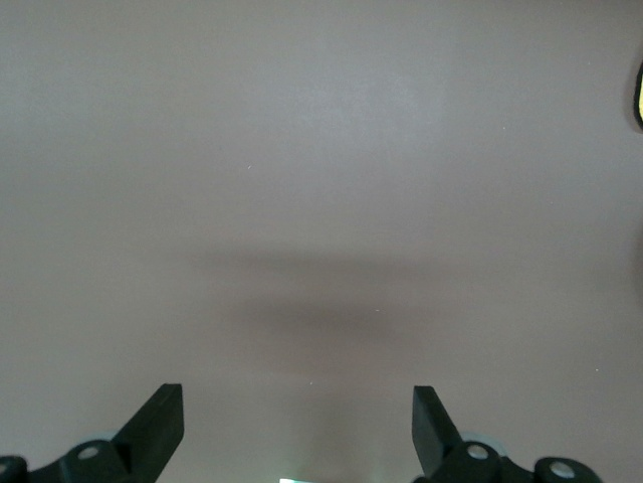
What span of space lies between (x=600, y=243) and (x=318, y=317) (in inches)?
17.27

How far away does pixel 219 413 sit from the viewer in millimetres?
658

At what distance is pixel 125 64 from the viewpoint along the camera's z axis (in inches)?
21.81

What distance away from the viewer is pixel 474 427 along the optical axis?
0.644 metres

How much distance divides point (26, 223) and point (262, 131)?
40.3cm

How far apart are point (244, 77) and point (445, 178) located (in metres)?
0.322

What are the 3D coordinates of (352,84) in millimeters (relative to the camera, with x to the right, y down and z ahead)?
(39, -228, 546)

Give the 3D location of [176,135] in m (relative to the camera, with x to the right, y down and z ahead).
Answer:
(-0.218, -0.163, 0.571)

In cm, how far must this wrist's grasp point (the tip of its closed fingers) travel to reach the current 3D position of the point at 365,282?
44.2

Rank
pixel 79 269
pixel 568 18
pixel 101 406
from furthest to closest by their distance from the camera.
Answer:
pixel 101 406, pixel 79 269, pixel 568 18

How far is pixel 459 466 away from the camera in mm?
99

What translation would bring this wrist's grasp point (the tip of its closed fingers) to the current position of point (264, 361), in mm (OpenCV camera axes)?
(-87, 127, 471)

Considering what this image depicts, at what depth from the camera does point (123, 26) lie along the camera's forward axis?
544mm

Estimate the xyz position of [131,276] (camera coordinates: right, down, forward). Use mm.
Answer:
(-308, 48, 617)

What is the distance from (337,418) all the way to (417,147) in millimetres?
453

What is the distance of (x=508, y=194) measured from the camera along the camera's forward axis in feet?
1.863

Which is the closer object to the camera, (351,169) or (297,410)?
(351,169)

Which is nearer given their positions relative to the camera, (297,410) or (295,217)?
(295,217)

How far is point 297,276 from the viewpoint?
0.603 meters

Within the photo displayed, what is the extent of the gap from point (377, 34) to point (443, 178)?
220 millimetres

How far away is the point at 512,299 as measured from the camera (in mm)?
598

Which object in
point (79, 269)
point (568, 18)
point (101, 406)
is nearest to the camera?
point (568, 18)

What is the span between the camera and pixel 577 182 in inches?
22.08

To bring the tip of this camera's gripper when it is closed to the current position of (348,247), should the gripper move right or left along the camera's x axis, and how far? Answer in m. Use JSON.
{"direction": "right", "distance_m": 0.045}

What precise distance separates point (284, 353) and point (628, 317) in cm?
54.0

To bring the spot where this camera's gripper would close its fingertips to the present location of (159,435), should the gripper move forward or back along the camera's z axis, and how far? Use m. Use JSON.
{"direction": "back", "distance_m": 0.035}

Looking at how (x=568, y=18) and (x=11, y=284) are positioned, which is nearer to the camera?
(x=568, y=18)
